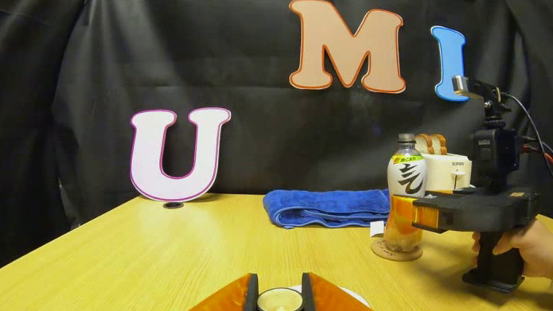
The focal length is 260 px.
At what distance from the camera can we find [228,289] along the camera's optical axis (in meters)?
0.123

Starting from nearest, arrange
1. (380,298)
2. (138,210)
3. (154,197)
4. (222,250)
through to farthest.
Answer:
(380,298) → (222,250) → (138,210) → (154,197)

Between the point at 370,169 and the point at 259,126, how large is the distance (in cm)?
35.3

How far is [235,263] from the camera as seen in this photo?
0.333 meters

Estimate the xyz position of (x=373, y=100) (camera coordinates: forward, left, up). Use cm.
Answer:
(68.0, -27.7, 18.2)

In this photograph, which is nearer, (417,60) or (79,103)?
(79,103)

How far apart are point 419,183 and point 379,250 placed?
0.462 ft

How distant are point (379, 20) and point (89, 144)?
3.151 ft

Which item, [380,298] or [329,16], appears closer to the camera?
[380,298]

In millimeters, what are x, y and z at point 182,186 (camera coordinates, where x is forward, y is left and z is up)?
(667, 260, -95)

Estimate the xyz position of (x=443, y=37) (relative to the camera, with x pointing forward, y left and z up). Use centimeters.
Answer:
(64.5, -56.3, 46.6)

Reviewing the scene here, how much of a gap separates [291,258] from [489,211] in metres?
0.288

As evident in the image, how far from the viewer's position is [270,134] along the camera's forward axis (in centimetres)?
71.4

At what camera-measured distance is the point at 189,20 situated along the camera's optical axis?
0.661 metres

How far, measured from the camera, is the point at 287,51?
2.186 ft

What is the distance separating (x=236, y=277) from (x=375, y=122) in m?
0.597

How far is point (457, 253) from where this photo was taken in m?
0.311

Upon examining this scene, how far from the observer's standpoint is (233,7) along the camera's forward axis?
65.1 centimetres

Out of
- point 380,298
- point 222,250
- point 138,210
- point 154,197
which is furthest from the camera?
point 154,197

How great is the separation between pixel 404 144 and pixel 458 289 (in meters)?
0.237

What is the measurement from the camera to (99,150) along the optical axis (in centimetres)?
63.0

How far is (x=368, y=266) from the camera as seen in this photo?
31.6 cm
